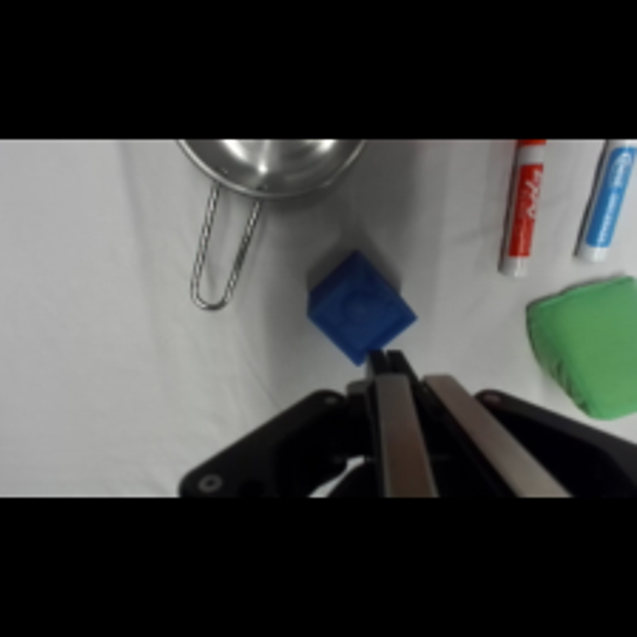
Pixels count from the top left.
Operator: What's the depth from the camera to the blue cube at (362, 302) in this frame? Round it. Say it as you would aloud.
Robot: twenty-four centimetres
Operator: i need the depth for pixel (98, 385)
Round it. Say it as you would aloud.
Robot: thirty-one centimetres
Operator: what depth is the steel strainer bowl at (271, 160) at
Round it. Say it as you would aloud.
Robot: twenty-five centimetres
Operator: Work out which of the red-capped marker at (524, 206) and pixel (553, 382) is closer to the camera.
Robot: the red-capped marker at (524, 206)
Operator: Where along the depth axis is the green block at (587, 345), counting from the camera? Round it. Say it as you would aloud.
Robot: twenty-seven centimetres
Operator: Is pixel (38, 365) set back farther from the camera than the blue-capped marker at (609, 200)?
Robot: yes
